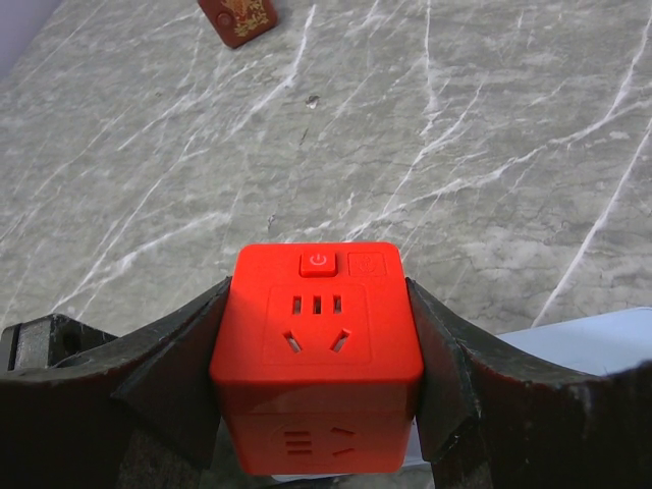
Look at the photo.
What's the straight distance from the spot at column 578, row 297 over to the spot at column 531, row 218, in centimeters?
Close to 4.7 cm.

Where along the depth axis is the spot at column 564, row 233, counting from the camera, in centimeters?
That's 20.5 cm.

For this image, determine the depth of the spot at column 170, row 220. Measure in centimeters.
Somewhere near 30.7 cm.

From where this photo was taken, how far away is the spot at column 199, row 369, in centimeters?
10.9 cm, roughly.

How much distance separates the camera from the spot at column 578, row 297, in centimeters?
Approximately 19.0 cm.

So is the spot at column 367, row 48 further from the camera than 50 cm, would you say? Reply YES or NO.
NO

